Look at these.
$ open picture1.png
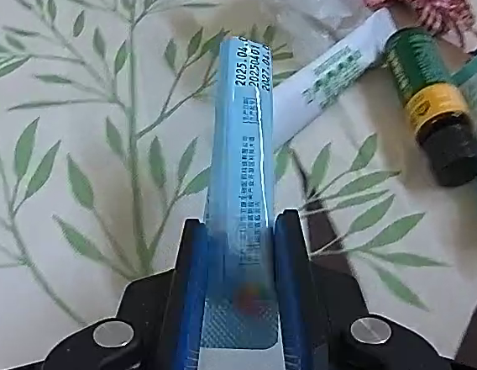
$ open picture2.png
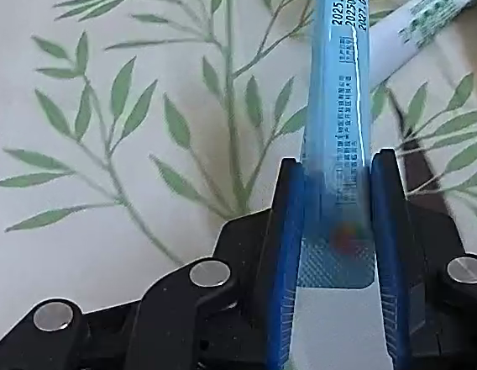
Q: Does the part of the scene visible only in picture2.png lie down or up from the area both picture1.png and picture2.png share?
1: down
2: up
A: 1
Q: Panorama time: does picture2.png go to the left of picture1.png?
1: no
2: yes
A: 2
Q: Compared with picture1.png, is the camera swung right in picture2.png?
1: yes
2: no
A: 2
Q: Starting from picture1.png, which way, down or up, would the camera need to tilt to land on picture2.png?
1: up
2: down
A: 2
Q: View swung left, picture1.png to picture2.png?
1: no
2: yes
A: 2
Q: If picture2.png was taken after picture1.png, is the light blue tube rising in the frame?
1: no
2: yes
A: 2
